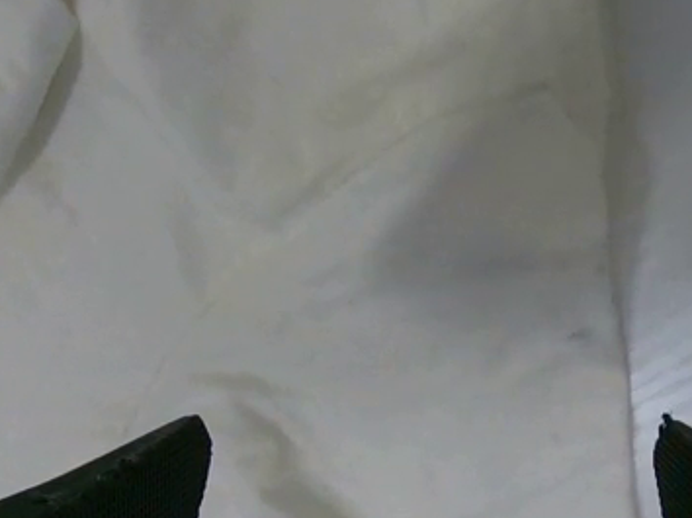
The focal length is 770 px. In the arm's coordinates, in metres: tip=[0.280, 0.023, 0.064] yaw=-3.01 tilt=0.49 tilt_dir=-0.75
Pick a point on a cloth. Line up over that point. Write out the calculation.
Cloth: pixel (305, 215)
Going straight down, the gripper lands at: (503, 323)
Offset right in the picture ≈ -0.052 m
Offset up in the picture ≈ 0.023 m
Picture right, in the arm's axes = (cos(yaw), sin(yaw)) = (cos(-3.01), sin(-3.01)) = (-0.991, -0.131)
Picture up, in the arm's axes = (-sin(yaw), cos(yaw)) = (0.131, -0.991)
Move = offset right × picture right + offset up × picture up = -0.052 × (-0.991, -0.131) + 0.023 × (0.131, -0.991) = (0.055, -0.016) m
New position = tip + move = (0.280, 0.023) + (0.055, -0.016) = (0.335, 0.007) m
Length of the move = √(0.055² + (-0.016)²) = 0.057 m
Lined up to begin with (within 0.02 m)? 0.057 ≥ 0.02, so no
